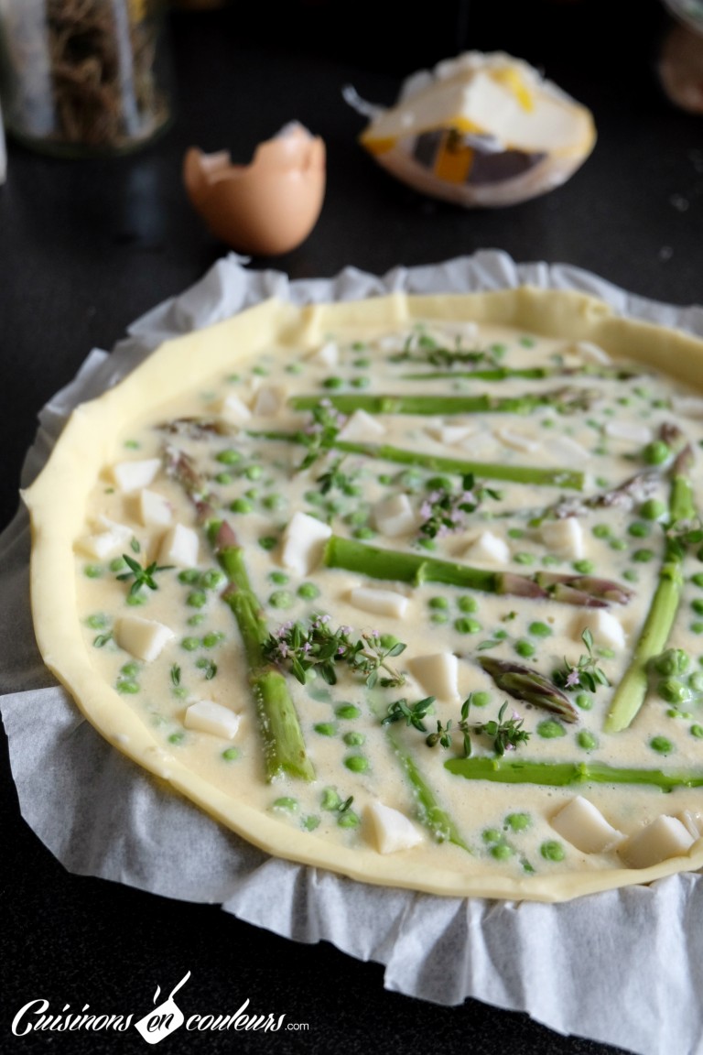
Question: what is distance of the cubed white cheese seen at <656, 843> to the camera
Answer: That's 19.1 in.

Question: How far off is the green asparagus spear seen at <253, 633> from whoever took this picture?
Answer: It's roughly 21.1 in from the lens.

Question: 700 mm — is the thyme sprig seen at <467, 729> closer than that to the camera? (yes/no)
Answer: yes

